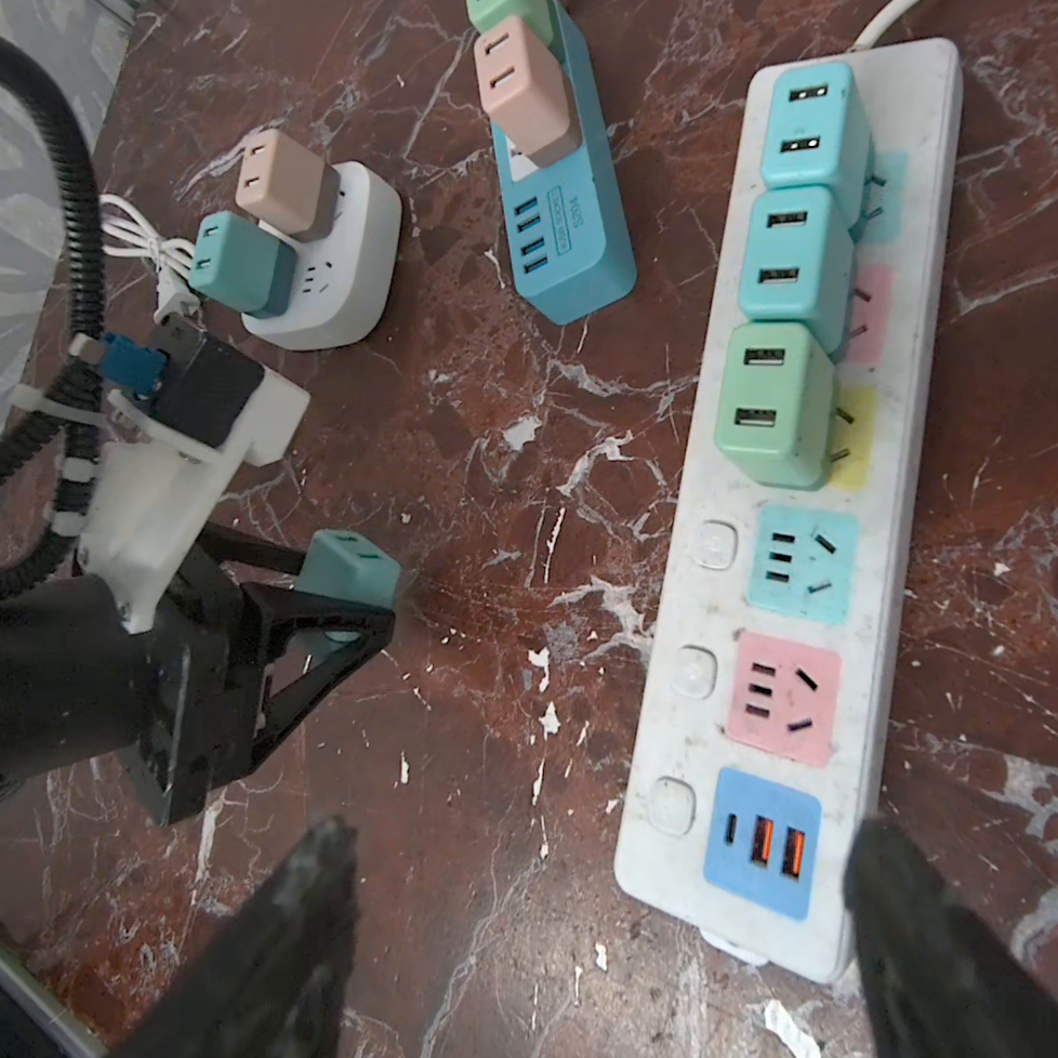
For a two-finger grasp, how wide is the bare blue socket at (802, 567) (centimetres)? 3.3 cm.
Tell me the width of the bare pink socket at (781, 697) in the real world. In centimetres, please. 3.4 cm.
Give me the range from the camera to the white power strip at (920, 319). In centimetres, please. 24.9 cm.
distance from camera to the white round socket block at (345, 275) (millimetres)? 407 mm.
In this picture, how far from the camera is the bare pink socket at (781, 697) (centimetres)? 24.2 cm.
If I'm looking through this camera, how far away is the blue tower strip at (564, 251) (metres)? 0.334 m.
